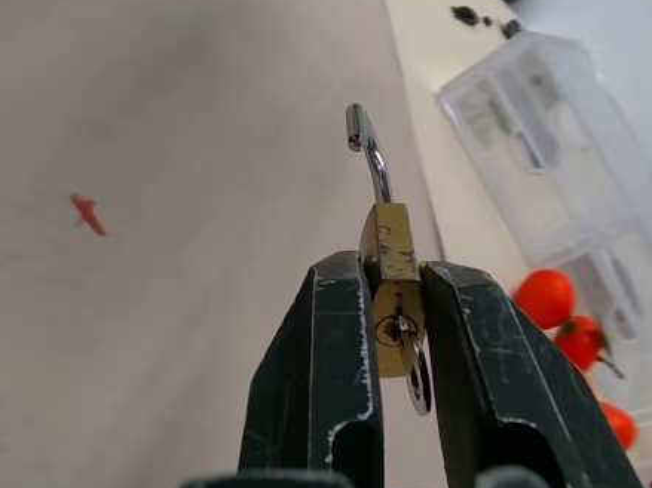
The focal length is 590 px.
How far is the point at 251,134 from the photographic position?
0.260 meters

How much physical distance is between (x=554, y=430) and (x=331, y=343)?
0.026 metres

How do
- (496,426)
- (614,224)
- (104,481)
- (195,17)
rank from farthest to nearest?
1. (614,224)
2. (195,17)
3. (104,481)
4. (496,426)

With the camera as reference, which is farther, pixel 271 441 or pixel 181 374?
pixel 181 374

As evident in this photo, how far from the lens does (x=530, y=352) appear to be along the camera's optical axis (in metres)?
0.068

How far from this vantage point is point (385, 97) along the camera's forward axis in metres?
0.398

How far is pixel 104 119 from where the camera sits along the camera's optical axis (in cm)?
20.3

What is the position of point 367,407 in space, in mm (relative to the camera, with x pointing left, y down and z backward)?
(-4, 17, -62)

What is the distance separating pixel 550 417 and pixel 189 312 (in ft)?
0.489

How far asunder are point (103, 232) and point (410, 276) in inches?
4.76

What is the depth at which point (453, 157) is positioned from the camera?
1.462 ft

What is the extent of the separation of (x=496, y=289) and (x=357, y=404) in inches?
1.16

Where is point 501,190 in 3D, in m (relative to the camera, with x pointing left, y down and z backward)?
(-0.143, -0.044, -0.472)

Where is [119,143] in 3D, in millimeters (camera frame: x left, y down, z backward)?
(71, -35, -203)

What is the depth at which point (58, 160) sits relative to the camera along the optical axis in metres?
0.183

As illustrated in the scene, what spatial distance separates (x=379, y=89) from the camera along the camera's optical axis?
1.292 feet

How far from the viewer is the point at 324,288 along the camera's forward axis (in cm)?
8.2

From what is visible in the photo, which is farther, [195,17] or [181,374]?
[195,17]

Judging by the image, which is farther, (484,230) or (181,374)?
(484,230)

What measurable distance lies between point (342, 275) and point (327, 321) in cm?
1.4

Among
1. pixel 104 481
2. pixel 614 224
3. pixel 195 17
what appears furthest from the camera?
pixel 614 224

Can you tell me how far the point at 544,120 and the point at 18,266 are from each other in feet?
1.289

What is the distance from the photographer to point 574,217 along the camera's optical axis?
0.444m
